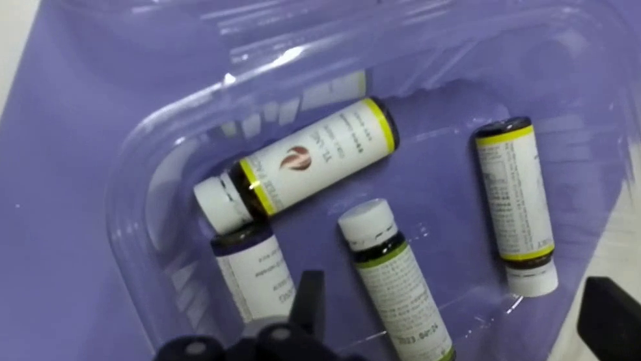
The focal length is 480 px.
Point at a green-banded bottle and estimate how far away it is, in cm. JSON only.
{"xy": [405, 300], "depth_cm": 19.7}
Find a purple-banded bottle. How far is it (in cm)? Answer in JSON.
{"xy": [255, 274], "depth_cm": 18.1}
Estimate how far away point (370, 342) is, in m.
0.222
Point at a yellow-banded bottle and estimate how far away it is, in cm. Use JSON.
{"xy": [517, 202], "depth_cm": 20.6}
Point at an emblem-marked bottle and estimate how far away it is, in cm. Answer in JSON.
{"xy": [318, 156], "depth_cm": 18.0}
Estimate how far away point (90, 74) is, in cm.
18.0
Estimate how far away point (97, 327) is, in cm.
19.4
